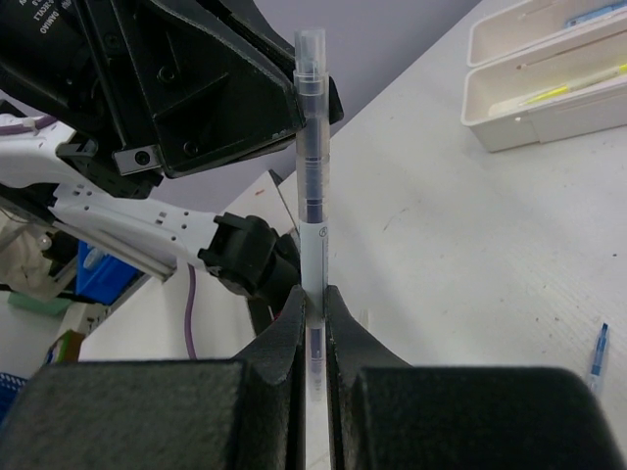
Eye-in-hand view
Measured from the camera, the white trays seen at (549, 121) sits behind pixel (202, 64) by twenty-seven centimetres.
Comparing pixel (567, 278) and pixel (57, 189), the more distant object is pixel (57, 189).
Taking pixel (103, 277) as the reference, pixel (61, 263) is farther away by thirty-nine centimetres.
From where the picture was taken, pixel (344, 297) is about fifty centimetres away.
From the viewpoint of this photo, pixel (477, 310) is thirty-nine centimetres away.
